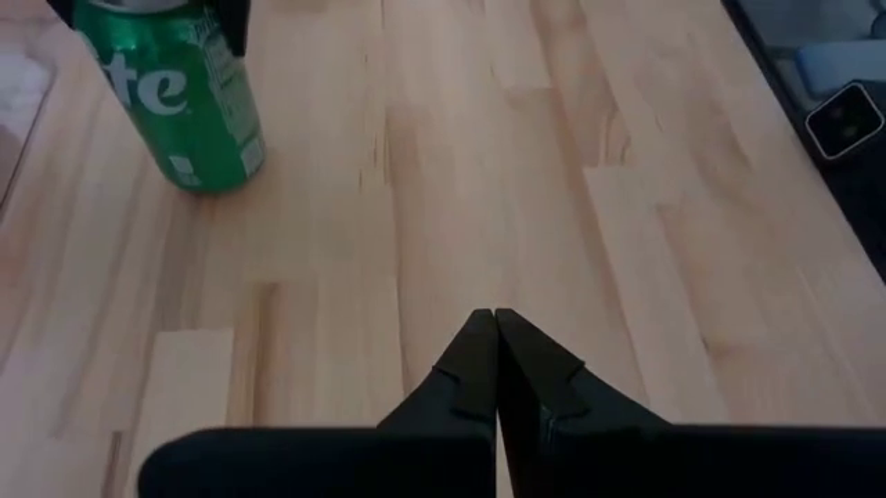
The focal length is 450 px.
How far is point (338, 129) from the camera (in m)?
0.323
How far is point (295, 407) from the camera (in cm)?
23.7
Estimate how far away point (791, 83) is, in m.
0.390
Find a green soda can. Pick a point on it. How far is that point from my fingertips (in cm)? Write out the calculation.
Where the fingertips would meet: at (487, 331), depth ~ 11.0 cm
Green soda can: at (173, 69), depth ~ 20.4 cm
Forward = object depth - fingertip depth = 20.4 - 11.0 = 9.4 cm
Right of the fingertips ~ -13.5 cm
Down from the fingertips ~ -10.4 cm
Straight-line distance = sqrt(forward**2 + right**2 + down**2) = sqrt(9.4**2 + (-13.5)**2 + (-10.4)**2) = 19.5 cm
